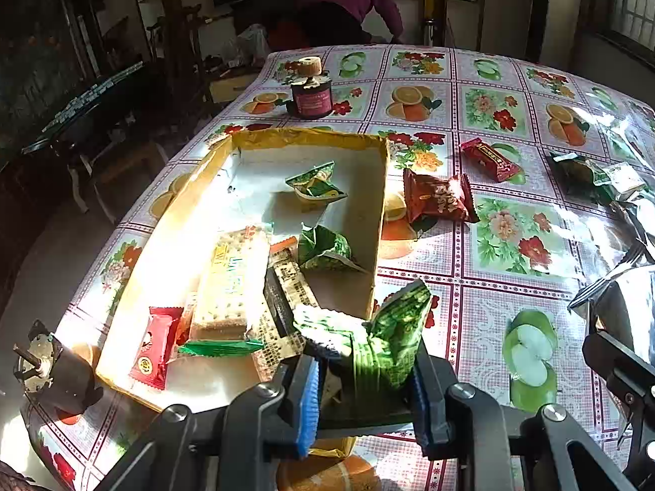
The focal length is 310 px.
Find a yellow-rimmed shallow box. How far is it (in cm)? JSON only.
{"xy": [239, 186], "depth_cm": 31.3}
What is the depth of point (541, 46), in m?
1.352
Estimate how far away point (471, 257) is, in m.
0.246
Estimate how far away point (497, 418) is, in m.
0.062
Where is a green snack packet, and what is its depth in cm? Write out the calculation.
Location: (322, 248)
Edges: (331, 268), (333, 231)
Size in the image = √((333 − 331)² + (268 − 231)²) = 37 px
Physical size ≈ 2.8 cm
Depth = focal length × physical size ÷ size in the image = 310 × 2.8 ÷ 37 = 23.5 cm
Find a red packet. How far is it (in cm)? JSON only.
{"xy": [503, 168], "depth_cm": 30.0}
